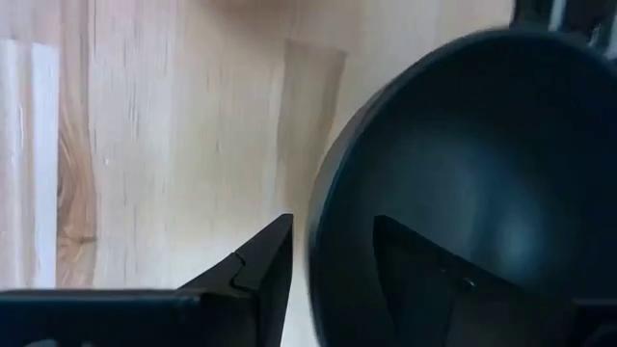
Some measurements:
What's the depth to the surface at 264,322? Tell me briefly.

0.063 m, roughly.

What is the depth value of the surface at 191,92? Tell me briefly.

Close to 0.144 m.

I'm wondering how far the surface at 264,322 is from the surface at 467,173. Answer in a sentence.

My estimate is 0.132 m.

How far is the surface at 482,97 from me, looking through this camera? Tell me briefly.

About 0.137 m from the camera.

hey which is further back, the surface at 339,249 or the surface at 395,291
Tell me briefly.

the surface at 339,249

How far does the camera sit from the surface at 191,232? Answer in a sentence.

It's about 0.151 m away.

